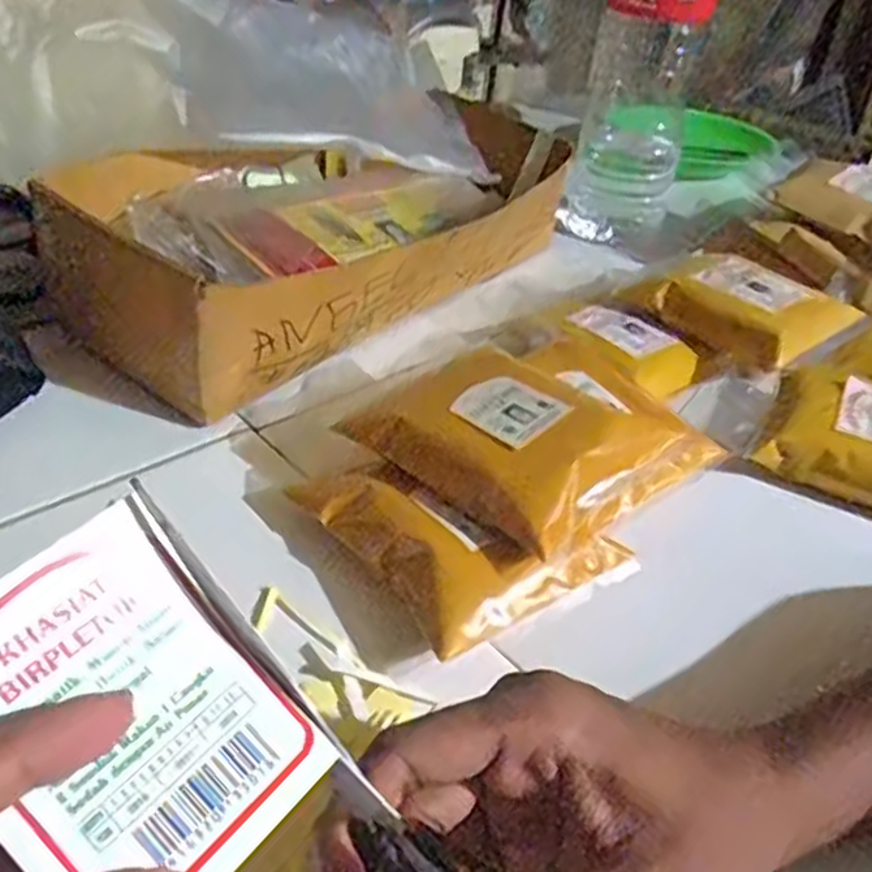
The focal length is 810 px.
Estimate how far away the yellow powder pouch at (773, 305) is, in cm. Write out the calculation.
Edges: (657, 294), (864, 317)
Real size ~ 13.6 cm
Size in the image = sqrt((864 - 657)**2 + (317 - 294)**2) = 208 px
Depth = focal length * real size / size in the image = 810 * 13.6 / 208 = 53.0 cm
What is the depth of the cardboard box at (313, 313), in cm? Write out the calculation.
Edges: (50, 306), (554, 225)
Real size ~ 35.8 cm
Size in the image = sqrt((554 - 50)**2 + (306 - 225)**2) = 510 px
Depth = focal length * real size / size in the image = 810 * 35.8 / 510 = 56.9 cm
